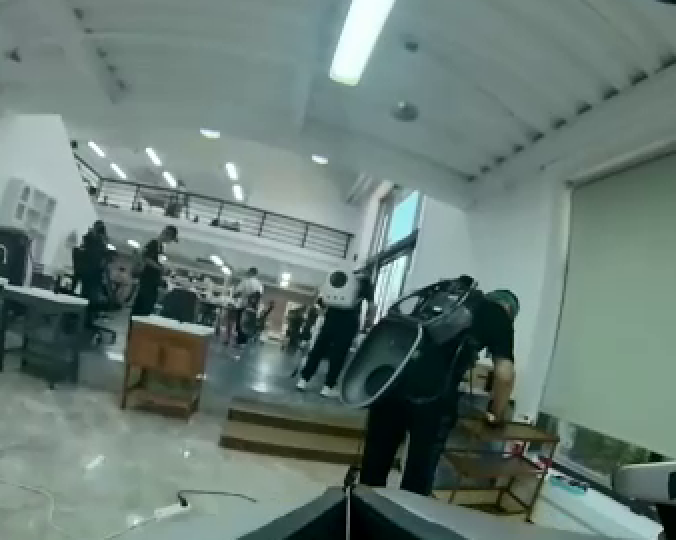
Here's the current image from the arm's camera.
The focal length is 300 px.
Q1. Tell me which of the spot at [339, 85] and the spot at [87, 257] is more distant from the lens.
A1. The spot at [87, 257].

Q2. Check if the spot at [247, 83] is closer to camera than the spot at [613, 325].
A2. No.

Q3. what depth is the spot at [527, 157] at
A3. 230 centimeters.

